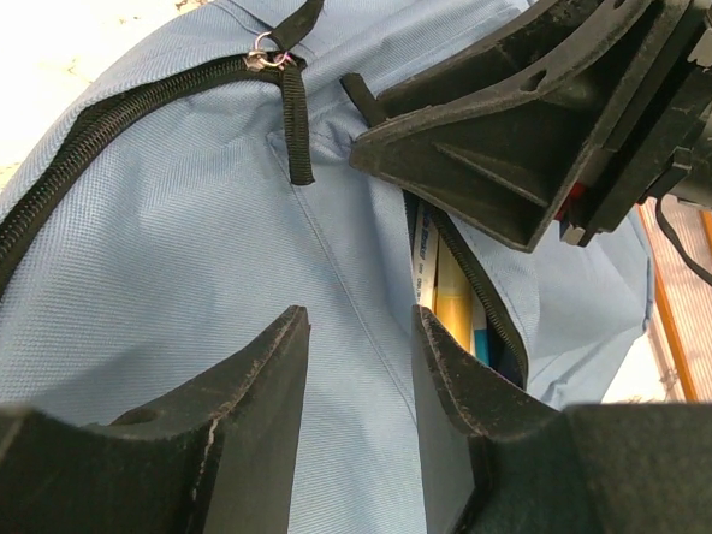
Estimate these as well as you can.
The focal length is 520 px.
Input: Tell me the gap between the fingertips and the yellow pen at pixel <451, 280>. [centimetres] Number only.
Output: 8.9
